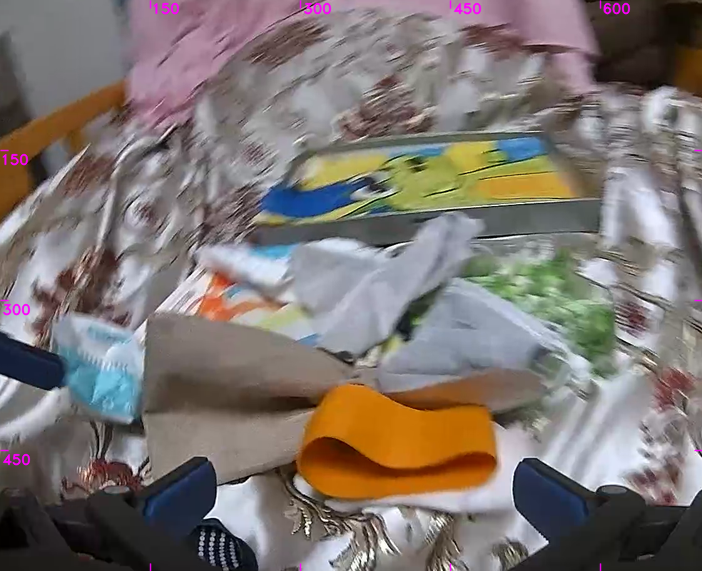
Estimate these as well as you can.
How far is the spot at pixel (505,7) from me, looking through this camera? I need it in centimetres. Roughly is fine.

89 cm

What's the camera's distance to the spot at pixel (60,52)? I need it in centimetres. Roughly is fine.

116 cm

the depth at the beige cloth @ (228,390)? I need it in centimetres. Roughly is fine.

24 cm

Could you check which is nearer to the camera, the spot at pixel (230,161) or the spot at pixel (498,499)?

the spot at pixel (498,499)

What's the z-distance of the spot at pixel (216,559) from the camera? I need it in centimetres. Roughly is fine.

19 cm

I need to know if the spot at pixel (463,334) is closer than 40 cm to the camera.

yes

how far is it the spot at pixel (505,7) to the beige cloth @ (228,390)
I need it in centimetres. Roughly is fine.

104 cm

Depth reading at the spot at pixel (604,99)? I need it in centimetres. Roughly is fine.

64 cm

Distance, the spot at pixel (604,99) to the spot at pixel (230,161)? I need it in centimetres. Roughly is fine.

60 cm

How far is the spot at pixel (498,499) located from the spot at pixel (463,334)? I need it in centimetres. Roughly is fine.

9 cm

